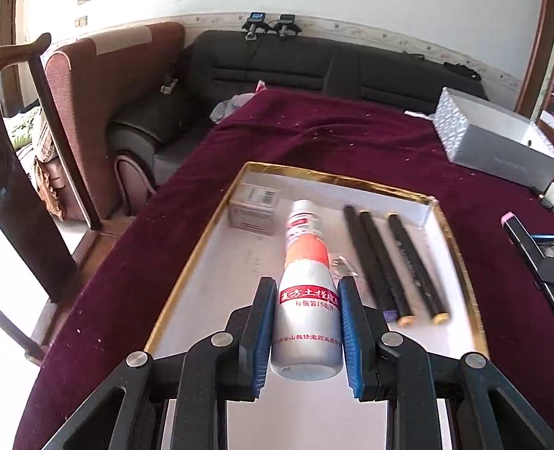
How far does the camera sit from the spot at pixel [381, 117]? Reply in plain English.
From where the picture was taken, the spot at pixel [381, 117] is about 58.1 centimeters away.
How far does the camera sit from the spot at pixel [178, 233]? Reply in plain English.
From where the picture was taken, the spot at pixel [178, 233] is about 26.2 centimeters away.
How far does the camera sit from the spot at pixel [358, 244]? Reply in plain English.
From where the picture was taken, the spot at pixel [358, 244] is about 25.9 centimeters away.
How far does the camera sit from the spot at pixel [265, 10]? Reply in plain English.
From where the picture was taken, the spot at pixel [265, 10] is about 128.0 centimeters away.
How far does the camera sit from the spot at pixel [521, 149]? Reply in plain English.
From where the picture was taken, the spot at pixel [521, 149] is about 36.9 centimeters away.
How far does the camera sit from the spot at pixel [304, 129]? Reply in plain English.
From where the picture was taken, the spot at pixel [304, 129] is about 47.2 centimeters away.
